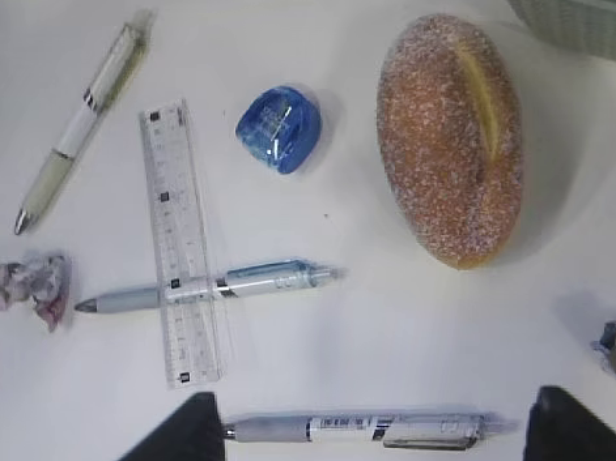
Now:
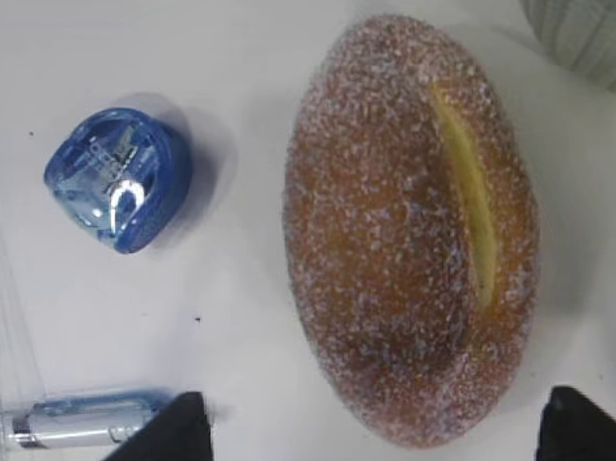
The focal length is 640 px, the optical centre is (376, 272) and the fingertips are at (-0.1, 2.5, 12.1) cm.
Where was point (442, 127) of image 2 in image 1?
[461, 61]
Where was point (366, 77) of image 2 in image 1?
[419, 40]
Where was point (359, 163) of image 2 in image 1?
[415, 81]
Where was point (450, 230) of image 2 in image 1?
[467, 113]
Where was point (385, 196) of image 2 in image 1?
[430, 96]
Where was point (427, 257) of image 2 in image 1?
[454, 126]
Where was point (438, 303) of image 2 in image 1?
[463, 152]
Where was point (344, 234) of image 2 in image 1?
[409, 118]
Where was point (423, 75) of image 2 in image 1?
[450, 38]
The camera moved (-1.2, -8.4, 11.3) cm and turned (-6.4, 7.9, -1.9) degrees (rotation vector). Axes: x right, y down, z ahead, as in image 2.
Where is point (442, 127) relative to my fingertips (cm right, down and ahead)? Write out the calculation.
In image 1: (461, 61)
Lens distortion: small
Corrected for the turn = (461, 61) rotated by (6.4, -7.9, 1.9) degrees = (382, -18)
Disparity in y = -18 - 127 = -145 px
Pixels from centre = -18 - 272 = -290 px
Depth = (focal length * move down - pixels from centre * move ahead) / disparity = (640 * (-8.4) - (-290) * 11.3) / (-145) = (-5376 - (-3277)) / (-145) = -2099 / (-145) = 14.5 cm
Right of the camera = (x - centre x) * depth / focal length = (442 - 376) * 14.5 / 640 = 1.5 cm
Down from the camera = (y - centre y) * depth / focal length = (127 - 272) * 14.5 / 640 = -3.3 cm
Offset = (right, down, depth) - fingertips = (1.5, -3.3, 14.5) - (-0.1, 2.5, 12.1) = (1.6, -5.8, 2.4) cm
Between the fingers? no
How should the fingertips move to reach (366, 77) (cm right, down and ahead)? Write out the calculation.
In image 1: (419, 40)
Lens distortion: small
Corrected for the turn = (419, 40) rotated by (6.4, -7.9, 1.9) degrees = (340, -44)
Disparity in y = -44 - 77 = -121 px
Pixels from centre = -44 - 272 = -316 px
Depth = (focal length * move down - pixels from centre * move ahead) / disparity = (640 * (-8.4) - (-316) * 11.3) / (-121) = (-5376 - (-3570.8)) / (-121) = -1805.2 / (-121) = 14.9 cm
Right of the camera = (x - centre x) * depth / focal length = (366 - 376) * 14.9 / 640 = -0.2 cm
Down from the camera = (y - centre y) * depth / focal length = (77 - 272) * 14.9 / 640 = -4.5 cm
Offset = (right, down, depth) - fingertips = (-0.2, -4.5, 14.9) - (-0.1, 2.5, 12.1) = (-0.1, -7.0, 2.8) cm
Between the fingers? no
